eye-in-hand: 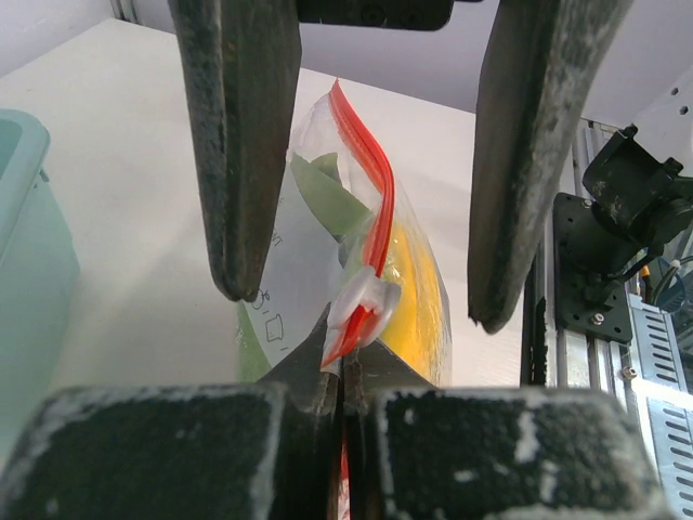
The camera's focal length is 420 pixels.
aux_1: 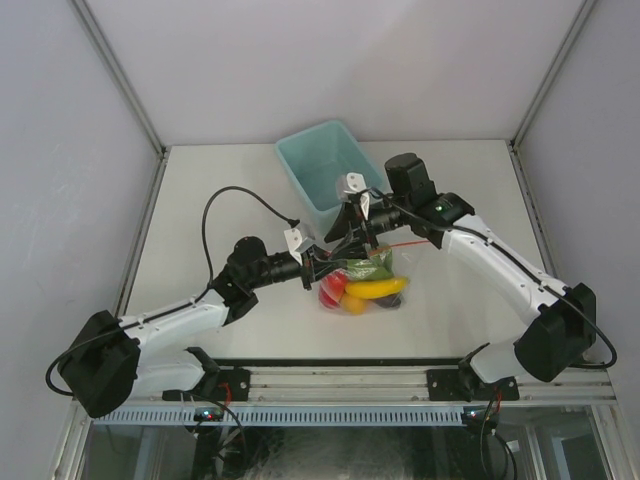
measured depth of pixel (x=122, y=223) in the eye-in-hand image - 42.3 cm
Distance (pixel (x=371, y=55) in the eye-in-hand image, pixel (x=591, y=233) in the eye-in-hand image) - 44.2 cm
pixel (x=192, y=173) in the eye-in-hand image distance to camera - 48.1 cm
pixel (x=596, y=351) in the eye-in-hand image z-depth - 39.5 cm
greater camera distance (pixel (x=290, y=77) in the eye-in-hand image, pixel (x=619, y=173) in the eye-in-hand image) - Pixel (x=619, y=173) in the eye-in-hand image
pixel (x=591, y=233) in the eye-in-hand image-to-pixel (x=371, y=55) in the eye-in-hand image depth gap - 25.2 cm
